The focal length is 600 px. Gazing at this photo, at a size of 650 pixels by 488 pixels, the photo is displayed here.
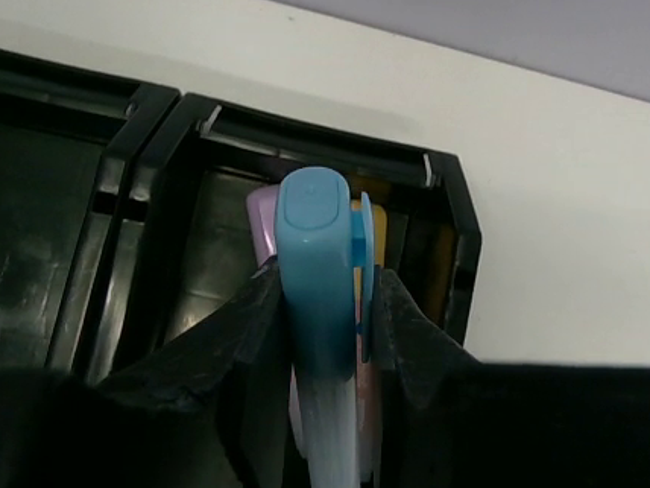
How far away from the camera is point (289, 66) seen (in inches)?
11.16

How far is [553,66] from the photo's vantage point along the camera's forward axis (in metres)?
0.289

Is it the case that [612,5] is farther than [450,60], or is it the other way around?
[450,60]

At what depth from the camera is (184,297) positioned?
0.876ft

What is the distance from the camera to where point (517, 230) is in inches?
11.26

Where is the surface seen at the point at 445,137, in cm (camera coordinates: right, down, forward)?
(5.9, -5.2, 28.7)

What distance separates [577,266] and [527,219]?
3.4 centimetres

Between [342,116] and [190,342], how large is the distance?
0.676 ft

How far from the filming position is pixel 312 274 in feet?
0.367

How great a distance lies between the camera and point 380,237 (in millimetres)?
264

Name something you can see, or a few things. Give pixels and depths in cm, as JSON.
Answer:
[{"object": "blue marker", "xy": [315, 251], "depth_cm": 10.8}, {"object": "tray", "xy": [312, 139], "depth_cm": 24.4}]

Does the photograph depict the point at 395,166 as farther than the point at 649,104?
No

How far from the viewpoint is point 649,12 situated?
0.227m

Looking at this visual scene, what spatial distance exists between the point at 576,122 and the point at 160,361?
0.267m

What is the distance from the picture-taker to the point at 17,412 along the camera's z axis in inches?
1.50

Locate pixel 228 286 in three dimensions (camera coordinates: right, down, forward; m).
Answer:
(-0.042, 0.019, 0.270)

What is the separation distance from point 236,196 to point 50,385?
9.17 inches

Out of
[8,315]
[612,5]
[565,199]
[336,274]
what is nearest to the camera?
[336,274]
